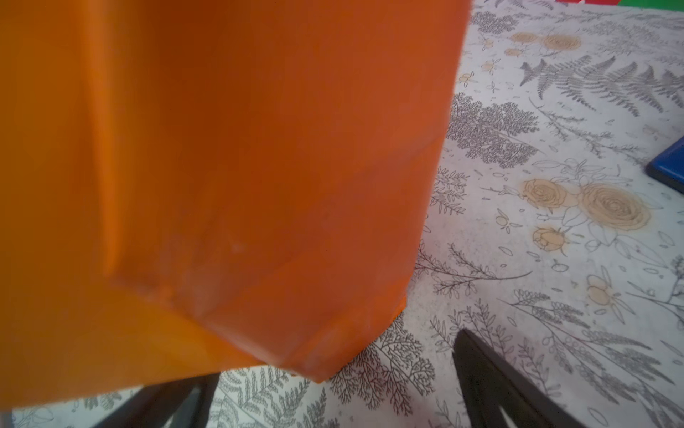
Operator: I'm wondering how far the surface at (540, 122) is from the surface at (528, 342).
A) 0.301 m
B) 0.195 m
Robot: B
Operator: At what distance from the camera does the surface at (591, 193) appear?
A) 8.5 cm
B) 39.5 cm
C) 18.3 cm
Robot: C
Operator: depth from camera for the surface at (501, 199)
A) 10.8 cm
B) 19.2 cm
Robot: B
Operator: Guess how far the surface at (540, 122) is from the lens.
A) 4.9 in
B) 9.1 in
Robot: B
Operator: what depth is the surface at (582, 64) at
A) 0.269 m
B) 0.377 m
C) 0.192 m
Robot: A
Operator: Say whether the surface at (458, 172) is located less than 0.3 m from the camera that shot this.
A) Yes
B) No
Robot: A
